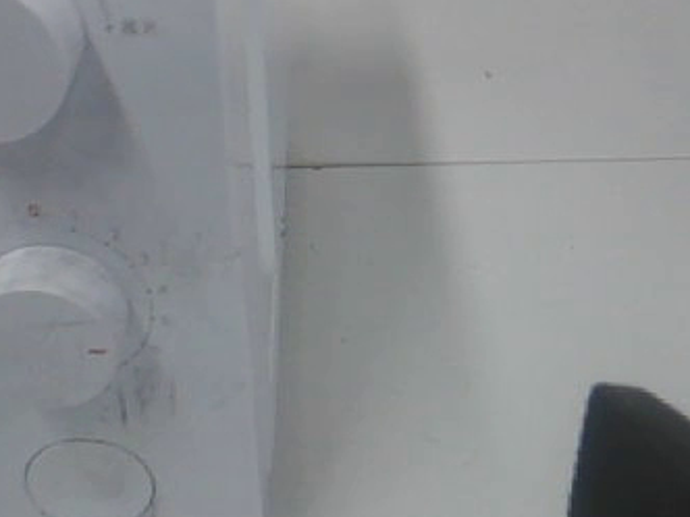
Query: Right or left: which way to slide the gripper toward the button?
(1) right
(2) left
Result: (2)
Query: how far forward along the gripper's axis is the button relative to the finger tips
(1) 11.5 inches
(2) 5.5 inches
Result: (2)
